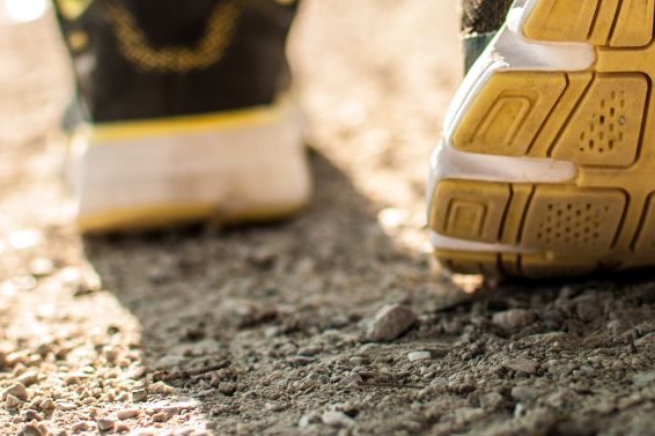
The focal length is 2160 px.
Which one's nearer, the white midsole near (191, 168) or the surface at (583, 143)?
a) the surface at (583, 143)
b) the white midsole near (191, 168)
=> a
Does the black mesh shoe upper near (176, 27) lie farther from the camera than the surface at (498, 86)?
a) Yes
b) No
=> a
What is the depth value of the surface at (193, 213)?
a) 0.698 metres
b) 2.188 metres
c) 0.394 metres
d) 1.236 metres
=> a
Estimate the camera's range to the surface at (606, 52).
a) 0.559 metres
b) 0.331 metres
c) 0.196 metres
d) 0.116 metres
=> a
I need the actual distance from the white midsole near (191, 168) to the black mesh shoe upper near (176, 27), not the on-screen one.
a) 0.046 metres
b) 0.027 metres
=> a
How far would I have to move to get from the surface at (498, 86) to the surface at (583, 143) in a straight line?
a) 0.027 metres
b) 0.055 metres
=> a
